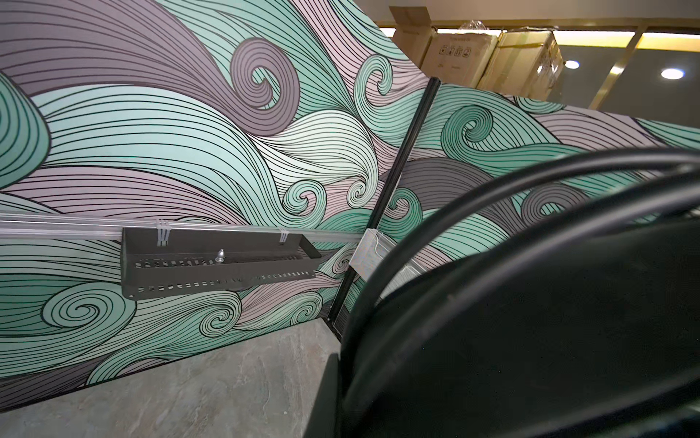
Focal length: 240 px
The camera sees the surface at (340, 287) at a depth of 105.4 cm.
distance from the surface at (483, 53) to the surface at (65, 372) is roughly 249.6 cm
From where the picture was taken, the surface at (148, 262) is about 48.1 cm away.
